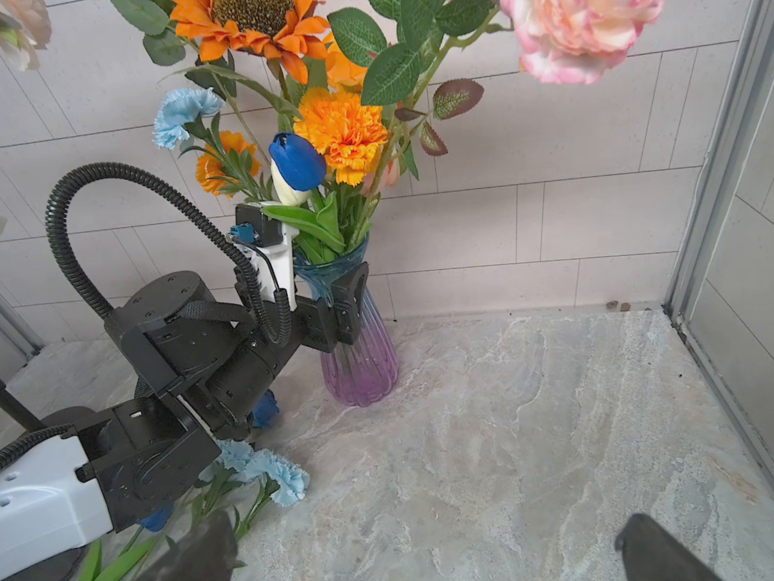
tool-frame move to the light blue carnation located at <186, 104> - left: 20.4 cm, up: 7.5 cm and forward: 29.5 cm
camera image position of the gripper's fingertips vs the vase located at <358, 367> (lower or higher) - lower
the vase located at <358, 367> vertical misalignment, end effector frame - down: 20.9 cm
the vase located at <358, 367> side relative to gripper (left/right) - left
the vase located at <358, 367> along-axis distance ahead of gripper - 34.9 cm
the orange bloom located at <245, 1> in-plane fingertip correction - left: 12.2 cm and up: 13.4 cm
